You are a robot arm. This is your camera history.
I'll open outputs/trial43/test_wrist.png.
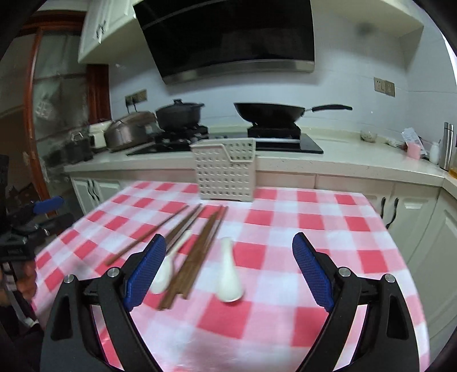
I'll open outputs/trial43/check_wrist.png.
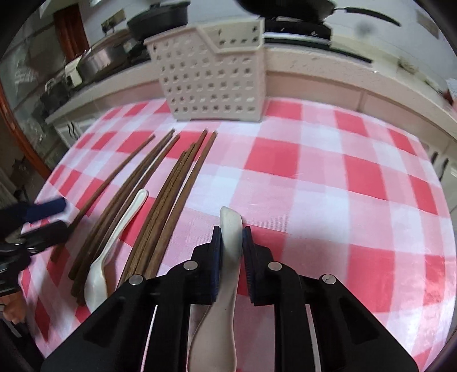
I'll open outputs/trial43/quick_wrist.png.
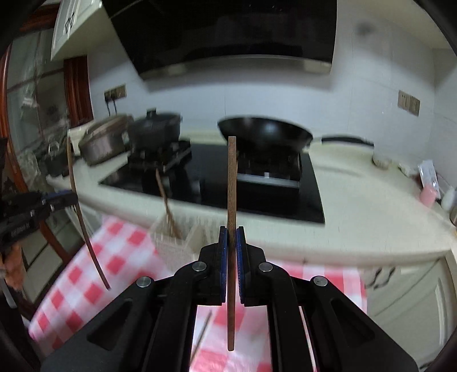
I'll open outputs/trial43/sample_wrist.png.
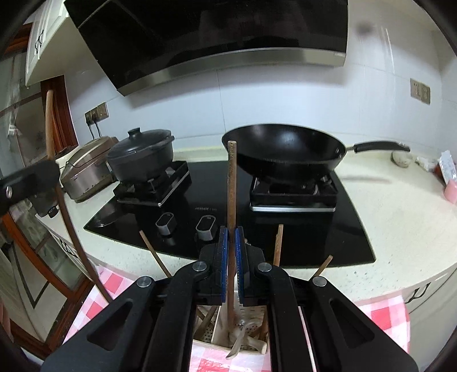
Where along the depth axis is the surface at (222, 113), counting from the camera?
677 mm.

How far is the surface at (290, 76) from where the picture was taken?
532 mm.

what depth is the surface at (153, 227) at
410 mm.

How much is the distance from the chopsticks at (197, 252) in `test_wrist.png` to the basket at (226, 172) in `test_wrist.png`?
210 mm.

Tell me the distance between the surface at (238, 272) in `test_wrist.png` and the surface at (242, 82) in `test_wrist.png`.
1010 mm.

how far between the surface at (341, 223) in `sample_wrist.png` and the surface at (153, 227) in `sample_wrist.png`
447 mm.

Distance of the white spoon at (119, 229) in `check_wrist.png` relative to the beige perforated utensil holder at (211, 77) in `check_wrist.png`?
207 mm.

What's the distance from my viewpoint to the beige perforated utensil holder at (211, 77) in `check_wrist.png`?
191 mm.

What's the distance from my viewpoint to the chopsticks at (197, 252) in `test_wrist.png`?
283 mm.

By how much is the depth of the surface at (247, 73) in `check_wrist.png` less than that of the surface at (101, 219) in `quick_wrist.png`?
448 mm.

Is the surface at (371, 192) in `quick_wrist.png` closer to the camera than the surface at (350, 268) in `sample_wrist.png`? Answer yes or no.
No.

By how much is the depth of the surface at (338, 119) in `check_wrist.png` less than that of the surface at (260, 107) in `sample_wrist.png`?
405 mm.

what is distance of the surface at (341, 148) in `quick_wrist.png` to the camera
721 mm.

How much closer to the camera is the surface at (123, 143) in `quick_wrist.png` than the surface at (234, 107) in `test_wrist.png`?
182 mm.

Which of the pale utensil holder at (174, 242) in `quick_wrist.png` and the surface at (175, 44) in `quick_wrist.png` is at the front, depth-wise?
The pale utensil holder at (174, 242) in `quick_wrist.png`.

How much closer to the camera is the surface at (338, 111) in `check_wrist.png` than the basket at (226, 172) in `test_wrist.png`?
185 mm.

